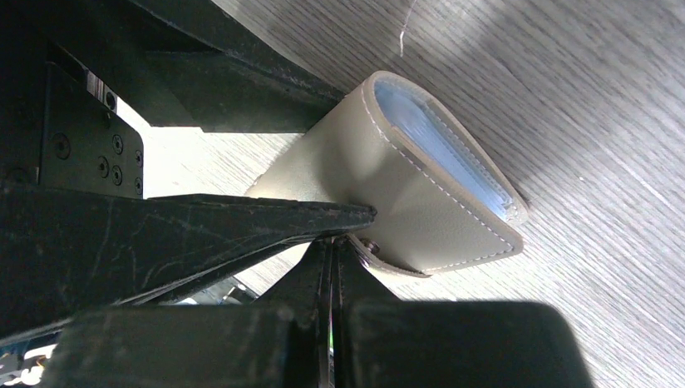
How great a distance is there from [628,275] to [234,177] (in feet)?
0.602

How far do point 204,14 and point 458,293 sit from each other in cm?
16.1

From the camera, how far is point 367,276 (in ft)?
0.317

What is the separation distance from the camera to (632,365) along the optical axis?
160 millimetres

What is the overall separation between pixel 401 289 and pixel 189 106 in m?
0.143

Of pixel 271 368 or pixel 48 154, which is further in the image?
pixel 48 154

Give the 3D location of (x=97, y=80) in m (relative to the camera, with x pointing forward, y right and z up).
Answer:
(0.102, -0.070, 0.032)

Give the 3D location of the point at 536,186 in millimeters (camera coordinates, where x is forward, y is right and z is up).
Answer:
(124, 67, 3)

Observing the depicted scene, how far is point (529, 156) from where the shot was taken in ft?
0.388

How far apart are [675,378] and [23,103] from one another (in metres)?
0.244

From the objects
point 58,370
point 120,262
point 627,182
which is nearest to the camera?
point 58,370

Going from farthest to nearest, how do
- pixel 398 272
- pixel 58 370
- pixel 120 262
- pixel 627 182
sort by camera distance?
1. pixel 398 272
2. pixel 627 182
3. pixel 120 262
4. pixel 58 370

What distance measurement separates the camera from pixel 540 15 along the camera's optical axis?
93 millimetres

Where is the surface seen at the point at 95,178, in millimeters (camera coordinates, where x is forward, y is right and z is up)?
(97, -68, 4)

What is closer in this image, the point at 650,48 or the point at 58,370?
the point at 58,370

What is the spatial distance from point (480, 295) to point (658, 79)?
0.378 feet

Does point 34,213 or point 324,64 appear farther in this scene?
point 324,64

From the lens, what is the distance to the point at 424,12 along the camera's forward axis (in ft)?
0.342

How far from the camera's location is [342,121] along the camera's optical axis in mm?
110

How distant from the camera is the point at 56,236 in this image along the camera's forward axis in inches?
2.03

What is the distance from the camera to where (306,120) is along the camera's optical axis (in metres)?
0.125

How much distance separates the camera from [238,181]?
0.202 m

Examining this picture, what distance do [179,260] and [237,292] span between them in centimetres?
25.3
